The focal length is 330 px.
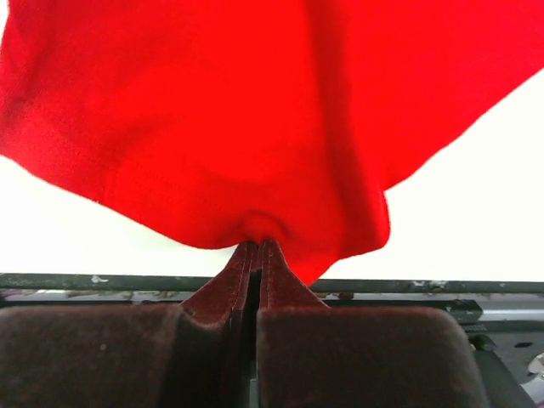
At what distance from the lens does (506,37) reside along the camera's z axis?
131mm

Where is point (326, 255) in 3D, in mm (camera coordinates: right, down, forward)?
(26, 24, 163)

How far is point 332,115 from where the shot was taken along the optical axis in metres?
0.13

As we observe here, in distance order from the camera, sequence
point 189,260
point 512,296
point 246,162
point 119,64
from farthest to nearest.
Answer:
point 512,296, point 189,260, point 246,162, point 119,64

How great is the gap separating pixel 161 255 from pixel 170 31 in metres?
0.10

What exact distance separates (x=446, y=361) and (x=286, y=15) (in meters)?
0.12

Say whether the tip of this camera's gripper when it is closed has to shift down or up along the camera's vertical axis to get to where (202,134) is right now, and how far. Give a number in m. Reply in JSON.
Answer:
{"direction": "up", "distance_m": 0.047}

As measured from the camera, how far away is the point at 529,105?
149mm

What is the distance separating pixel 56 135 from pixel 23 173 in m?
0.02

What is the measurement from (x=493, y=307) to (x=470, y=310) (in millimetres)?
19

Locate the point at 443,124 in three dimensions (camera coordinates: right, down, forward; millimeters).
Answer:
(73, -35, 144)

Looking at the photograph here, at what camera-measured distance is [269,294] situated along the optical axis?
8.6 centimetres

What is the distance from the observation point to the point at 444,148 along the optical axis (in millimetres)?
151

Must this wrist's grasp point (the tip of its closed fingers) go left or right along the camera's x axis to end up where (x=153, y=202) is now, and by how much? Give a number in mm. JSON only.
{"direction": "left", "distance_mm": 44}

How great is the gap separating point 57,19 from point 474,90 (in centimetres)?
15.8

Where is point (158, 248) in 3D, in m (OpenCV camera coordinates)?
(-0.055, 0.020, 0.157)

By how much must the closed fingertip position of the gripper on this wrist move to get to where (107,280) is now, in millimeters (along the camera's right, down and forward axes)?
(-78, 18, 17)

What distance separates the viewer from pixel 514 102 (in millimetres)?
147

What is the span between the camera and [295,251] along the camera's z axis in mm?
157

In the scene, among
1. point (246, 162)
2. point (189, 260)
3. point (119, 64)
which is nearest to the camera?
point (119, 64)

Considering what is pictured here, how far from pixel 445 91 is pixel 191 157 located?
10.8 centimetres

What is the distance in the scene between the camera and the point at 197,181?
13.6 centimetres

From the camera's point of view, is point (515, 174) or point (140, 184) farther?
point (515, 174)

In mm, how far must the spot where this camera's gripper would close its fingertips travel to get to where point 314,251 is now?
27

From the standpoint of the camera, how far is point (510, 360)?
255 mm

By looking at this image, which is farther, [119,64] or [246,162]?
[246,162]

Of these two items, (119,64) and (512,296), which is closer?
(119,64)
